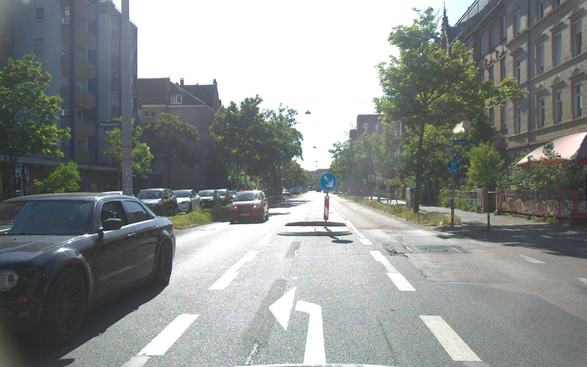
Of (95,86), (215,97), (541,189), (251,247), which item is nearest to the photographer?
(251,247)

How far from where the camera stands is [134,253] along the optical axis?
6.62m

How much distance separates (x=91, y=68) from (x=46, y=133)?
65.3 ft

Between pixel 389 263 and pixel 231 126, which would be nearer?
pixel 389 263

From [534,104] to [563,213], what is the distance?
18456 mm

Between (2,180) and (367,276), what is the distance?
3712cm

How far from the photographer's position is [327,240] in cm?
1395

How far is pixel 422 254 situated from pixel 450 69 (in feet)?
57.3

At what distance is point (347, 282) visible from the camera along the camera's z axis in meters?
7.83

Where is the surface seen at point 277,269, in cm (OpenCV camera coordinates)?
(-38, 157, 910)

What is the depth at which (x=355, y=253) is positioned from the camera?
11261mm

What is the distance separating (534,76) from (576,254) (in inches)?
1096

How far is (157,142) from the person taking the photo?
62.4 m

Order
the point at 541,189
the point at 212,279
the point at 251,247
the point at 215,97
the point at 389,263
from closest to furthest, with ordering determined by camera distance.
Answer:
the point at 212,279, the point at 389,263, the point at 251,247, the point at 541,189, the point at 215,97

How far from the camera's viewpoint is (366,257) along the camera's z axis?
408 inches

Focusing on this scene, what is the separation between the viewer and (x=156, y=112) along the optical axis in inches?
2858

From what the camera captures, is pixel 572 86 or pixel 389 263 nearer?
pixel 389 263

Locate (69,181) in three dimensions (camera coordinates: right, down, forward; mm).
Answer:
(-14324, 34, 30847)

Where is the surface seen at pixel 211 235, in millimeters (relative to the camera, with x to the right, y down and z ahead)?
(-2876, 1730, 16410)

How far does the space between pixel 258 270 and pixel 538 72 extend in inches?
1262

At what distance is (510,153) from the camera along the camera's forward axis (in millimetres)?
39405

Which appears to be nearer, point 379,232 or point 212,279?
point 212,279

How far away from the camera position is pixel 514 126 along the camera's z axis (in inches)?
1520
